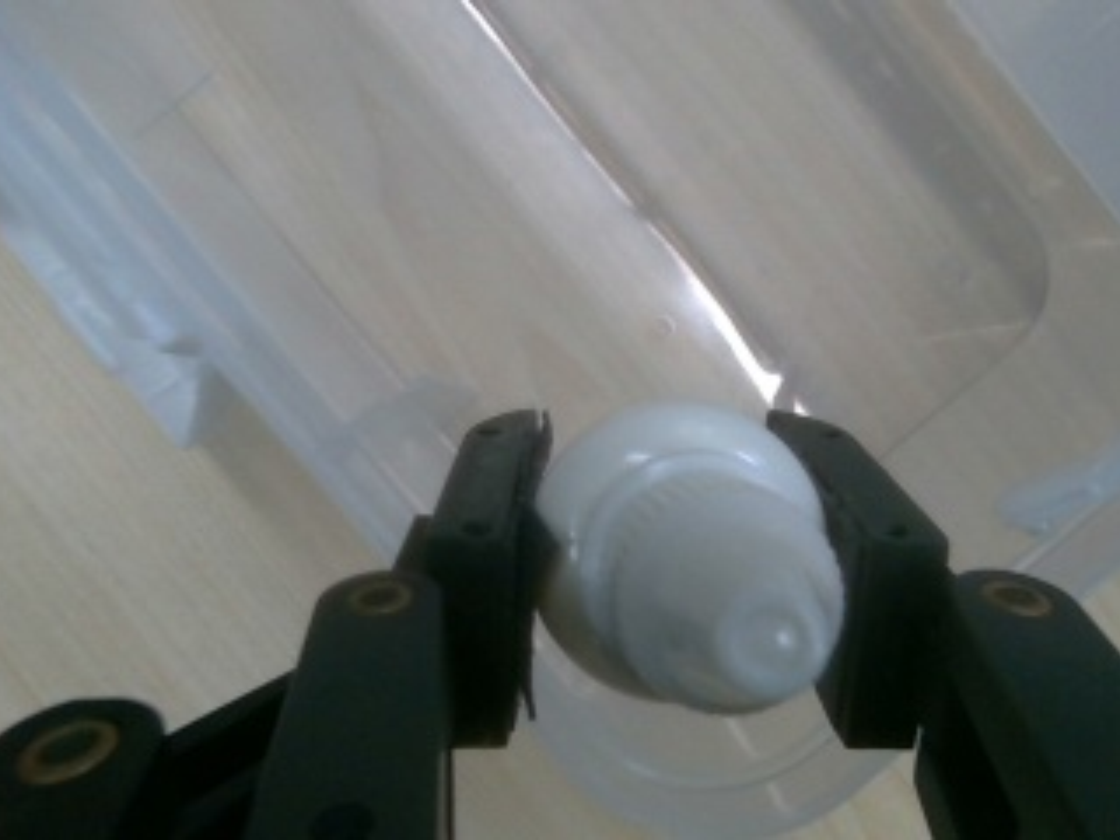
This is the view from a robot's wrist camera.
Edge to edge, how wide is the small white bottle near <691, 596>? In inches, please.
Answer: Approx. 1.1 inches.
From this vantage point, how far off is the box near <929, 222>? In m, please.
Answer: Approx. 0.224 metres.
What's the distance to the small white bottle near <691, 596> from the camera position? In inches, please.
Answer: Approx. 2.7 inches.
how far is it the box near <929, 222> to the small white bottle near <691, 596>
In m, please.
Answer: Approx. 0.196 metres.
